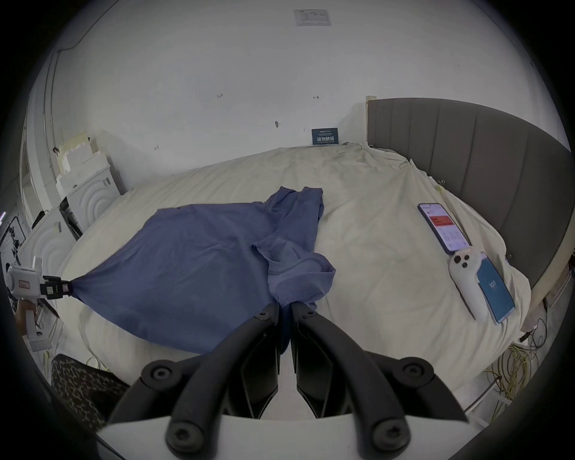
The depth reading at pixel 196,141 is 100 centimetres.
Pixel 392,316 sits 18 centimetres from the camera.
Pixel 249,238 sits 31 centimetres from the camera.
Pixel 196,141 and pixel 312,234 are 118 centimetres apart.
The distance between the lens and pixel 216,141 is 101 centimetres.
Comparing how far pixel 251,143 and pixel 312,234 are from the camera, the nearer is pixel 312,234.
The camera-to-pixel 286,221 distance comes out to 33 centimetres.
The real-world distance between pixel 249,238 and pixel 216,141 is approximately 104 centimetres.
